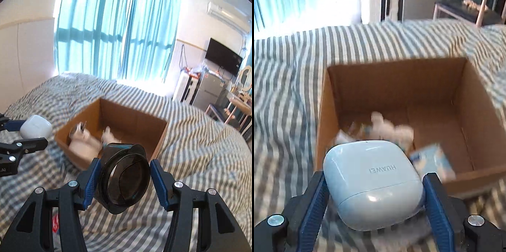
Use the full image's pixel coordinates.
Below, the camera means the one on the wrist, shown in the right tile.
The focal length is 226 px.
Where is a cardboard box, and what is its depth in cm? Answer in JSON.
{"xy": [478, 104], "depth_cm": 30.0}
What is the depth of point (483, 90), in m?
0.282
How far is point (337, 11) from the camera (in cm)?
213.6
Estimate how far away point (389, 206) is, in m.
0.094
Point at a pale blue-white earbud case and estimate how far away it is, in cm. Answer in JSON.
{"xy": [372, 184], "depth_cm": 9.8}
